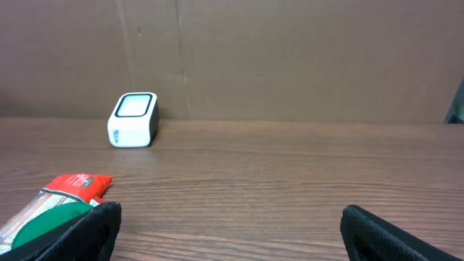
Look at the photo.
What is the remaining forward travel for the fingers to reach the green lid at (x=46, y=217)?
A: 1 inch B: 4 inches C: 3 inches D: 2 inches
B
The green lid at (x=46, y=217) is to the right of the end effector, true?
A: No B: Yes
A
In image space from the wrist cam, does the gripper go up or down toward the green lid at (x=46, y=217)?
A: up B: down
B
